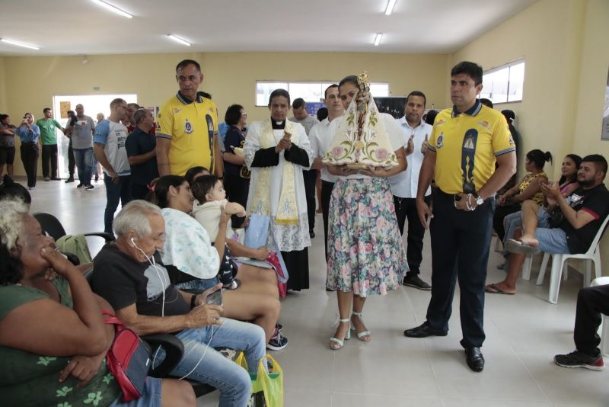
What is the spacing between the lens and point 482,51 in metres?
8.55

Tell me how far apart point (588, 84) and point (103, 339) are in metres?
4.83

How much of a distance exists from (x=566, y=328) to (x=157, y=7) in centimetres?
643

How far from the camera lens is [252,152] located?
322 cm

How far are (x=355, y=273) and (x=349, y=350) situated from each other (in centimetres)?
46

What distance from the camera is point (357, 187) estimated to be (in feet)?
8.84

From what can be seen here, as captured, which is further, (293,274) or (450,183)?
(293,274)

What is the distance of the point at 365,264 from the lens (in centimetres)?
269

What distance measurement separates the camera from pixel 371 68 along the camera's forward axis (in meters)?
11.1

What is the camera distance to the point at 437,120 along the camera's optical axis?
106 inches

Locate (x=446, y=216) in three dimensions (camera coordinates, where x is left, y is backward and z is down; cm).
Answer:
(-81, -265, 7)

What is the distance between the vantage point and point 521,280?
4.13 m

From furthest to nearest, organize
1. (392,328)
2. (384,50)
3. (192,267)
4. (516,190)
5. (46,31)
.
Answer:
(384,50) > (46,31) > (516,190) > (392,328) > (192,267)

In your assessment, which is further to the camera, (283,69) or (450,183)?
(283,69)

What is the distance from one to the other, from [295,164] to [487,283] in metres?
2.07

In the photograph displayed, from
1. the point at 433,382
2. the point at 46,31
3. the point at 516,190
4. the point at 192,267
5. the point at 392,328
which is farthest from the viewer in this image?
the point at 46,31

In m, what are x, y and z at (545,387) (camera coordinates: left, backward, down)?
(-1.24, -2.39, 0.95)

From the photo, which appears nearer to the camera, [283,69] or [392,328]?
[392,328]

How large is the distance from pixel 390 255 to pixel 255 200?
107 centimetres

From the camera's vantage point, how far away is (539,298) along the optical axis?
3.69 metres

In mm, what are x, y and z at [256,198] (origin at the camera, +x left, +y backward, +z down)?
(336, -3283, -35)

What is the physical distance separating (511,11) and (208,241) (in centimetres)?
643

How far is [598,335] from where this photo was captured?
265 centimetres
